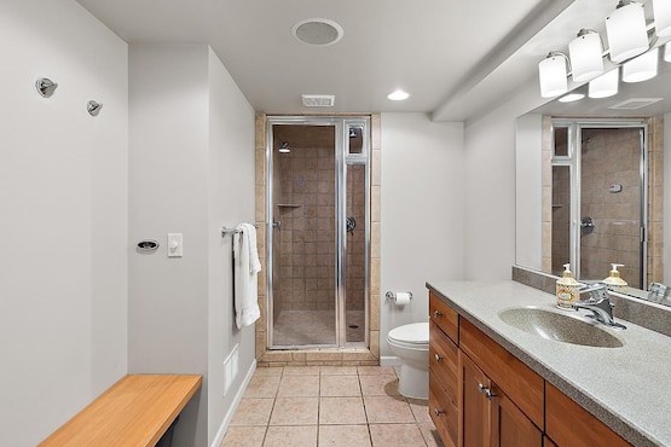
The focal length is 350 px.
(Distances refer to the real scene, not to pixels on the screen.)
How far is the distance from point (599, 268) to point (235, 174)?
2.16 m

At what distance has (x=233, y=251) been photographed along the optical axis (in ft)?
7.83

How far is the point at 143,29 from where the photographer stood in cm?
172

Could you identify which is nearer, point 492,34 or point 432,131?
point 492,34

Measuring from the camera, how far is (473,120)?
2.94 metres

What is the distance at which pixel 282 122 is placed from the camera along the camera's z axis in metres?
3.21

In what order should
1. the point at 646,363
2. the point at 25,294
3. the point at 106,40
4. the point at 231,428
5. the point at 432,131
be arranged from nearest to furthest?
the point at 646,363 < the point at 25,294 < the point at 106,40 < the point at 231,428 < the point at 432,131

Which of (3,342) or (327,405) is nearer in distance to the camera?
(3,342)

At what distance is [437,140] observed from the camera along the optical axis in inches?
123

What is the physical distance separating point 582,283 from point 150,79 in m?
2.41

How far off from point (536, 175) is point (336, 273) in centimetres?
186

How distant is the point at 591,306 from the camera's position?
146cm

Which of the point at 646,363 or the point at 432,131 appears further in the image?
the point at 432,131

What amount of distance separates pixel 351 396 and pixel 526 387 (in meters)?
1.75

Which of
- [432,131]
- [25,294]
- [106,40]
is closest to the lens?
[25,294]

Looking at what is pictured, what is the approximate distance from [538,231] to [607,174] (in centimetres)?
55

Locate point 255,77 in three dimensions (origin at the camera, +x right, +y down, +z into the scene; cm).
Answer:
(-53, -97, 234)

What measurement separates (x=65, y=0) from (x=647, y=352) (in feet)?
8.26

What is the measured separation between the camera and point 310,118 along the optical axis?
127 inches

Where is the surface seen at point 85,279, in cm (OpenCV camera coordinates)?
(-112, 25, 160)

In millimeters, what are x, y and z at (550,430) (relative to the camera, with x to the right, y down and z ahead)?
(615, 591, 1024)

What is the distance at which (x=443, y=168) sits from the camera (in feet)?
10.3

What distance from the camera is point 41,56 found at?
53.2 inches
